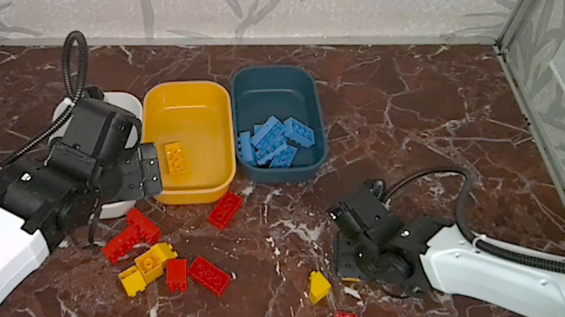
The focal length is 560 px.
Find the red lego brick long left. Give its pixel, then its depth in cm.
(118, 247), 90.3 cm
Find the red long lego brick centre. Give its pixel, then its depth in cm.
(202, 270), 88.9 cm
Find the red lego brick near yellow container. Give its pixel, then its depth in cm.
(230, 203), 96.1 cm
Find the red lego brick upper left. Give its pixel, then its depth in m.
(140, 229), 0.919 m
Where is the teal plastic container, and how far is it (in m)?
(260, 93), 1.132 m
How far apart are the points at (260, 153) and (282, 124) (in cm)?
6.7
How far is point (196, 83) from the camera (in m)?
1.081
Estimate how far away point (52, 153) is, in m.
0.572
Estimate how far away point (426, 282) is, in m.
0.623
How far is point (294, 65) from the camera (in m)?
1.180
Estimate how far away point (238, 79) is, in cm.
108.4
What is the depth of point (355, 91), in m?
1.147
